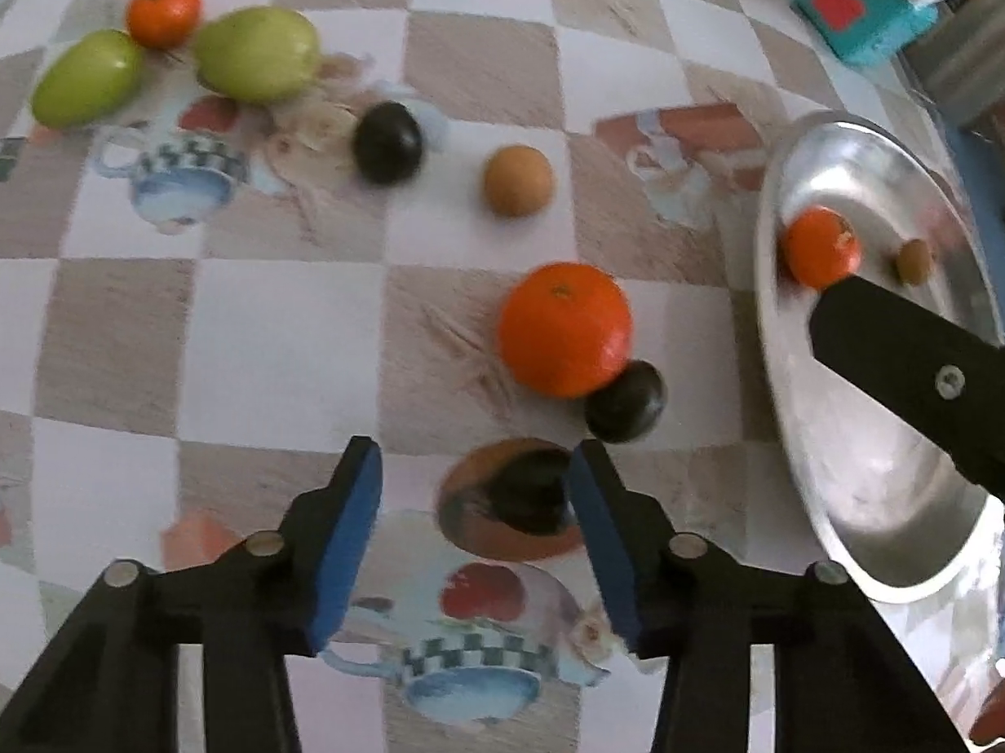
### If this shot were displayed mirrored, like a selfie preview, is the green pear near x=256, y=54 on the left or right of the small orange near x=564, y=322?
Right.

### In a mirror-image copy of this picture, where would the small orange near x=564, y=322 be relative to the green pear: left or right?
Left.

